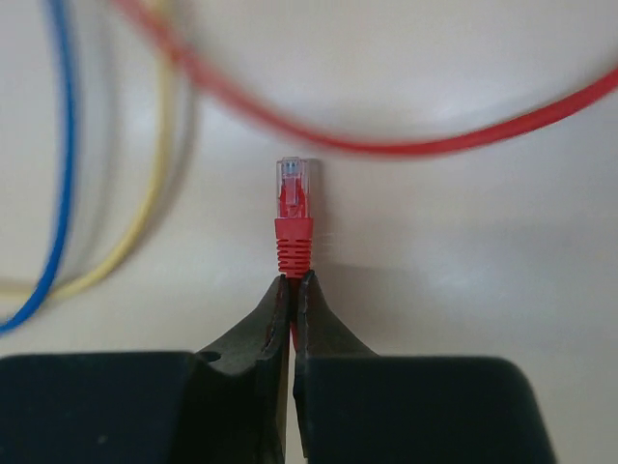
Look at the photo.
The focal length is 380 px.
<question>Quick one: depth of the spot at pixel (565,87), in inches?</question>
<answer>5.1</answer>
<question>What is the Euclidean distance between the spot at pixel (157,75) and the spot at pixel (176,396), in inches?</question>
<answer>6.0</answer>
<question>Find the depth of the spot at pixel (556,150). I need it in inches.</question>
<answer>5.3</answer>
<question>What's the distance from my viewpoint to the spot at pixel (394,193), in inches?</question>
<answer>5.8</answer>
<question>The spot at pixel (14,119) closer than 3 in to the lens? Yes or no?</question>
<answer>no</answer>
<question>The spot at pixel (4,113) or the spot at pixel (176,396), farther from camera?</question>
<answer>spot at pixel (4,113)</answer>
